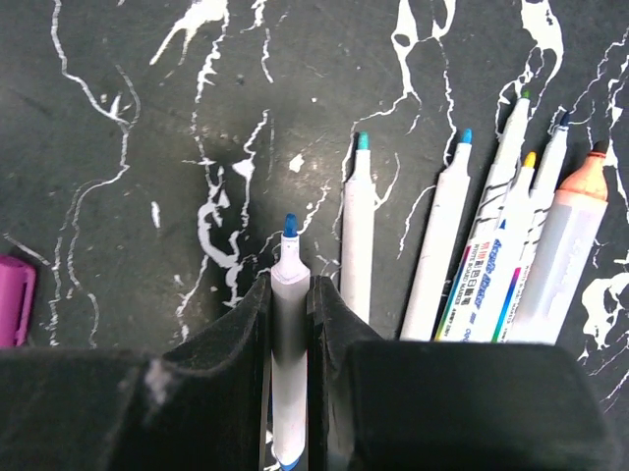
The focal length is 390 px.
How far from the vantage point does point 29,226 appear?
0.475 ft

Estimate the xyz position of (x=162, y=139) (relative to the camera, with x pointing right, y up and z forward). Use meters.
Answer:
(-0.058, 0.038, 0.147)

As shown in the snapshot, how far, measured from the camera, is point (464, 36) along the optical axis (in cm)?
16.0

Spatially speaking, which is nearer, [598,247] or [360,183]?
[360,183]

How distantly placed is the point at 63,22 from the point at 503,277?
0.201 m

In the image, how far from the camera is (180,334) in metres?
0.163

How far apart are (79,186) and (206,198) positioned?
0.047 metres

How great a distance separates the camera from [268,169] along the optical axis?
0.156 m

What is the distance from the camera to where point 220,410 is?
2.04 inches

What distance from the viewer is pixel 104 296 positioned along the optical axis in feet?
0.506

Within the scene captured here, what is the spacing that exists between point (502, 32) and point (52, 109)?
0.593ft

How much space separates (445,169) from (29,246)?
0.561ft

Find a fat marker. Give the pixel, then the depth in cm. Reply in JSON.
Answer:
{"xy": [570, 256], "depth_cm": 17.3}

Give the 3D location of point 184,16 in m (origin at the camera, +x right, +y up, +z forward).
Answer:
(-0.048, 0.082, 0.140)

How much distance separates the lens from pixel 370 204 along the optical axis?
0.157 metres

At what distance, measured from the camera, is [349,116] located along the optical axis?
0.158m

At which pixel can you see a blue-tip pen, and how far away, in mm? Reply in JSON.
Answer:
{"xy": [289, 257], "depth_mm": 131}

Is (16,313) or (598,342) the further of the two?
(598,342)
